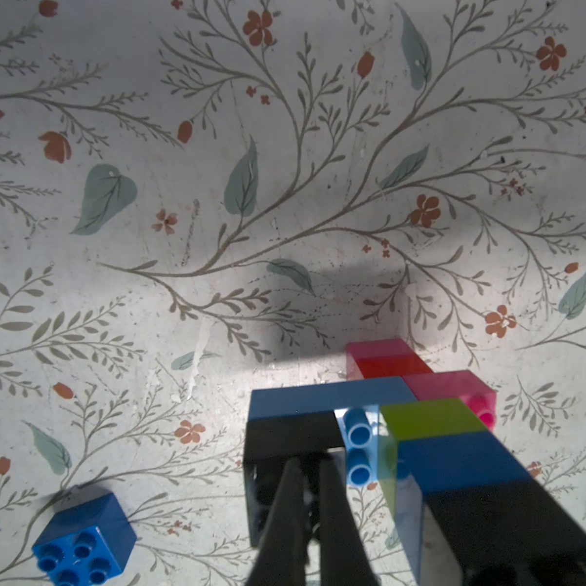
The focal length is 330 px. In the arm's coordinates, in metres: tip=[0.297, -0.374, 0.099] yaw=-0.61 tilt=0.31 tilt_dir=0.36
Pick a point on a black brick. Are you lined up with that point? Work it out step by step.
Black brick: pixel (288, 441)
Spot straight below the gripper: (292, 360)
Error right in the image ≈ -0.009 m
Error up in the image ≈ 0.007 m (as if seen from straight overhead; perspective puts the point's pixel below the landing spot)
Image right, in the arm's axes = (cos(yaw), sin(yaw)) = (cos(-0.61), sin(-0.61)) = (0.820, -0.573)
Image up, in the arm's axes = (-sin(yaw), cos(yaw)) = (0.573, 0.820)
Move = error right × image right + error up × image up = -0.009 × (0.820, -0.573) + 0.007 × (0.573, 0.820) = (-0.003, 0.011) m
Target = tip + move = (0.297, -0.374) + (-0.003, 0.011) = (0.294, -0.363) m
Distance to move = √((-0.003)² + 0.011²) = 0.011 m
Lined up (within 0.02 m)? 0.011 < 0.02, so yes
